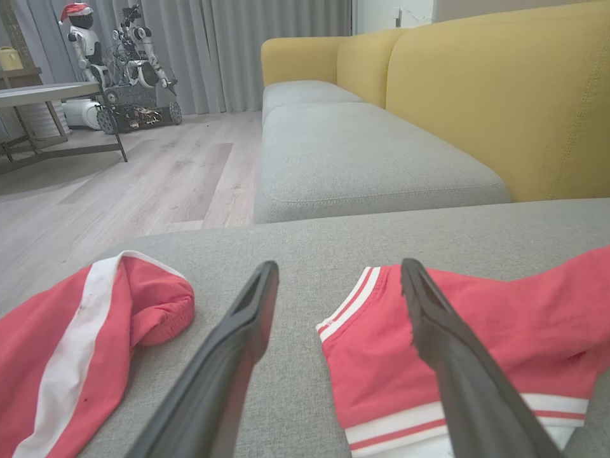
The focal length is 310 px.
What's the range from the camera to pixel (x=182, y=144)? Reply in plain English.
The distance from the camera to pixel (x=182, y=144) is 2.401 meters.
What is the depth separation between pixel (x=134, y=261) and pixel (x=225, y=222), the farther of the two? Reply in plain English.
With pixel (x=134, y=261) set to zero depth, pixel (x=225, y=222) sits at 0.992 meters.
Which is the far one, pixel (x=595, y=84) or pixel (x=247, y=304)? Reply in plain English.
From the camera's viewpoint, the farther of pixel (x=595, y=84) and pixel (x=247, y=304) is pixel (x=595, y=84).
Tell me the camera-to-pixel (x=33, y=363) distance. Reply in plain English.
Pixel (x=33, y=363) is at a depth of 0.218 meters.
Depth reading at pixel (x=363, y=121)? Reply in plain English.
Seen from the camera, pixel (x=363, y=121) lies at a depth of 1.071 meters.
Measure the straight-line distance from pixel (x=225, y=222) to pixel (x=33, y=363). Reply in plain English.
Between pixel (x=225, y=222) and pixel (x=33, y=363), the distance is 1.064 meters.
